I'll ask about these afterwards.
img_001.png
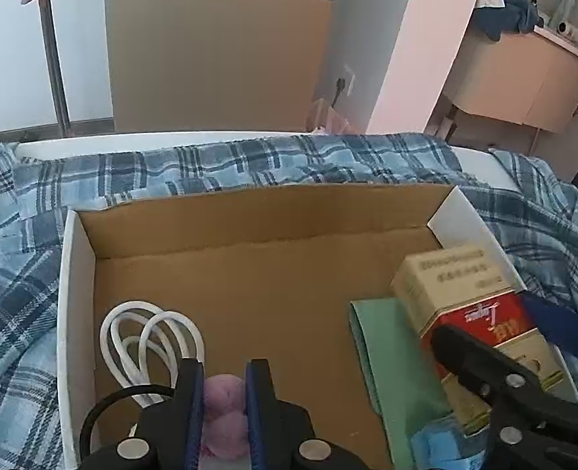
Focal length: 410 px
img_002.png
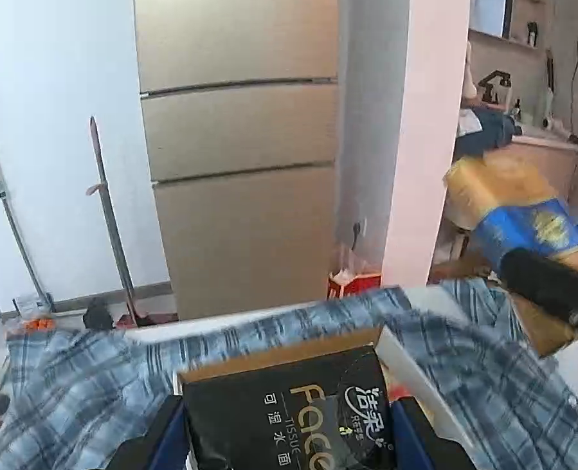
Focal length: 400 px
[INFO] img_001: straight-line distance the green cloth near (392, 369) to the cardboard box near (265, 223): 10.6 centimeters
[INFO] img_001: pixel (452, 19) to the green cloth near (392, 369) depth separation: 82.9 centimeters
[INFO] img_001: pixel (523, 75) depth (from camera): 121.4 centimeters
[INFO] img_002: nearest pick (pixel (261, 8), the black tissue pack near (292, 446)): the black tissue pack near (292, 446)
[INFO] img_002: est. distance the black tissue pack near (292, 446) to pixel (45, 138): 160.2 centimeters
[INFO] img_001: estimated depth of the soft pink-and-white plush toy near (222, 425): 10.3 centimeters
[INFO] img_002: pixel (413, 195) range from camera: 136.8 centimeters
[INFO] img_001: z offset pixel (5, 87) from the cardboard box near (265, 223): 93.1 centimeters
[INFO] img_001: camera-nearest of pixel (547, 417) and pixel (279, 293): pixel (547, 417)
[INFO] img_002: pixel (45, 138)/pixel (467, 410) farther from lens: pixel (45, 138)
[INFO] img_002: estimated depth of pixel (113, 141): 140.7 centimeters
